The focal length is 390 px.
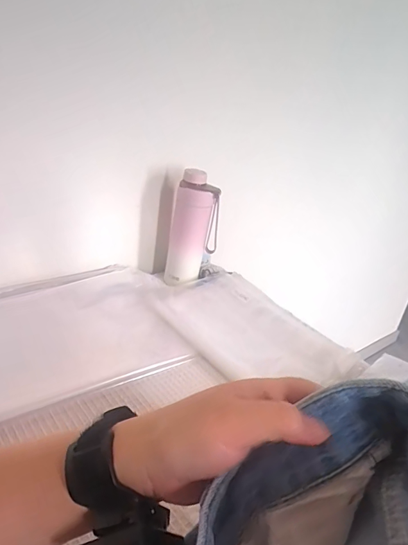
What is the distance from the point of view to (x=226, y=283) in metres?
0.783

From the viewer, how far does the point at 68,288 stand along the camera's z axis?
70.8cm

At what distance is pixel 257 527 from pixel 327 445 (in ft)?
0.219

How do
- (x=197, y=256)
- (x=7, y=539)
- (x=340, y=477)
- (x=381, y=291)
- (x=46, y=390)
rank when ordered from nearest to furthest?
(x=340, y=477), (x=7, y=539), (x=46, y=390), (x=197, y=256), (x=381, y=291)

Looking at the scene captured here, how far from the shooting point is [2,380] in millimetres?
510

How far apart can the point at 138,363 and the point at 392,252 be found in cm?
164.3

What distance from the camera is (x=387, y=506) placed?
0.196 m

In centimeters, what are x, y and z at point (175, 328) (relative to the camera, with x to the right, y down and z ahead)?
(-4.8, 9.5, 65.7)

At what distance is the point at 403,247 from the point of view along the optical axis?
1.861 m

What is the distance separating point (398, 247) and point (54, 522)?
75.61 inches

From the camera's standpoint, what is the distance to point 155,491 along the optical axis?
0.223 m

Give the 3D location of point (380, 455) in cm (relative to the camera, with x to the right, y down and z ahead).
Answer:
(9.5, 9.9, 20.9)

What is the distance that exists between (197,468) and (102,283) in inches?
22.27

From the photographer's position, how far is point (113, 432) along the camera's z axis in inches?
9.21

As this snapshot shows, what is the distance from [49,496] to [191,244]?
59.5 centimetres

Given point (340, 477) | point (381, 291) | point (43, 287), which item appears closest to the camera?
point (340, 477)

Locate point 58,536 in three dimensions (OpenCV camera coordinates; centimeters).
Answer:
(-9.5, 17.2, 25.2)

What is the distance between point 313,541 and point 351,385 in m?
0.086

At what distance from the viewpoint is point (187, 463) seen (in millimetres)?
208

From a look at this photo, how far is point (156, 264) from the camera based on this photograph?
0.859m

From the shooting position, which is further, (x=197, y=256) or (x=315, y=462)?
(x=197, y=256)

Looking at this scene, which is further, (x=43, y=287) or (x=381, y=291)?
(x=381, y=291)

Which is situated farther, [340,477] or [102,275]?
[102,275]
